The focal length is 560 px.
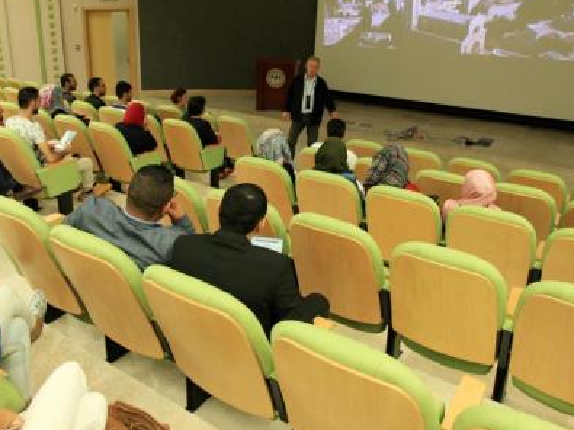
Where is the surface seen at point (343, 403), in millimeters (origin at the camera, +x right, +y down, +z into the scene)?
(155, 544, 1743)

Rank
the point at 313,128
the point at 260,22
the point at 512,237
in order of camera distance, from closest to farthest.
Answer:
the point at 512,237, the point at 313,128, the point at 260,22

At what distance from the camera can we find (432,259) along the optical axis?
240 cm

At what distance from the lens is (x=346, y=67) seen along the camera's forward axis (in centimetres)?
1092

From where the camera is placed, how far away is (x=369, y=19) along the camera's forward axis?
33.9ft

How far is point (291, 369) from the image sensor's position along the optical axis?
1.81 m

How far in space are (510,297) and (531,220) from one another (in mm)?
1384

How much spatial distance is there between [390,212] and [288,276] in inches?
56.4

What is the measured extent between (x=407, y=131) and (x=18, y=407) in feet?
26.7

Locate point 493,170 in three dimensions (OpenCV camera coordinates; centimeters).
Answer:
(169, -39, 499)

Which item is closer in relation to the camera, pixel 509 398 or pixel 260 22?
pixel 509 398

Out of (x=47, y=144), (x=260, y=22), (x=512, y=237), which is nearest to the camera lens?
(x=512, y=237)

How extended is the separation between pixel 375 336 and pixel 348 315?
46 centimetres

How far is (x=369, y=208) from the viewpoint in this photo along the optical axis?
3599 mm

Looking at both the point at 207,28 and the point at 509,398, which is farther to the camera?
the point at 207,28

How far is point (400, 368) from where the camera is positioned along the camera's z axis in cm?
162

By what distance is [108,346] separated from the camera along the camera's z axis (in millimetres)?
2859

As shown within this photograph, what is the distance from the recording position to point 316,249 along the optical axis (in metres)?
2.82

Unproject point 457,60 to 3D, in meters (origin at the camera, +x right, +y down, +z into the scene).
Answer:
(2.79, -2.60, 9.68)

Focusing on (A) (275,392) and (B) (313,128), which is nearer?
(A) (275,392)

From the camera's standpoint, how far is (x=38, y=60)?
10888mm

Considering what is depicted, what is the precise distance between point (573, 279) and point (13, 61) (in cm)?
1076

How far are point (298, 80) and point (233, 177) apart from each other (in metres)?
1.59
